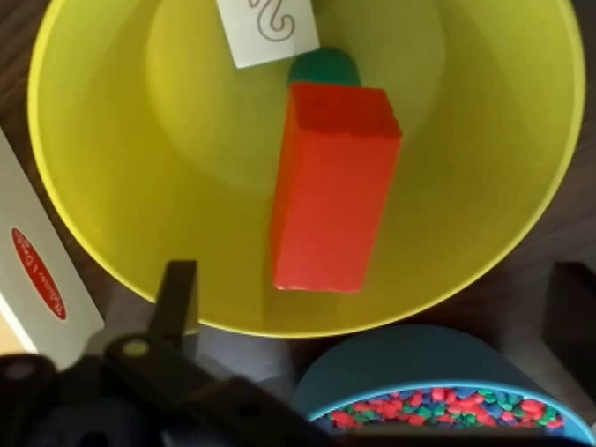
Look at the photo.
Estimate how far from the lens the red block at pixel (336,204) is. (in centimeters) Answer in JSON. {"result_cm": 19.0}
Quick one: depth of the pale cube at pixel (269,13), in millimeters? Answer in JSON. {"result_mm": 207}
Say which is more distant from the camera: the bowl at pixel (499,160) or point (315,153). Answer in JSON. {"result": "bowl at pixel (499,160)"}
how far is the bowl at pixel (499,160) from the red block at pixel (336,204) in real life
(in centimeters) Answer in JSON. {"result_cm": 8.3}
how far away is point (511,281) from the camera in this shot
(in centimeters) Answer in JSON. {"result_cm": 34.4}
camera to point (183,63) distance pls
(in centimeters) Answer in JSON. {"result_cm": 25.2}
